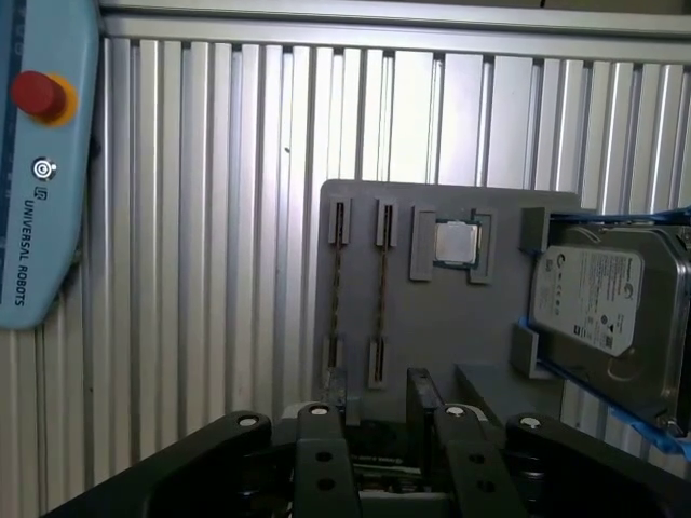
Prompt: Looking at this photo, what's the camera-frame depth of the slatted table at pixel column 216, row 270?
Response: 34.6 centimetres

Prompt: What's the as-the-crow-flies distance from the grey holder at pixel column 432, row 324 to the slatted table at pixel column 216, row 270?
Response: 18.0 centimetres

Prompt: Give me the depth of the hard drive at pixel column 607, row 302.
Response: 24.5 centimetres

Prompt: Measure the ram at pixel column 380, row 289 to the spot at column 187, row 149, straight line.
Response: 19.0 centimetres

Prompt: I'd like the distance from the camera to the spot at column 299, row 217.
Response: 34.3 centimetres

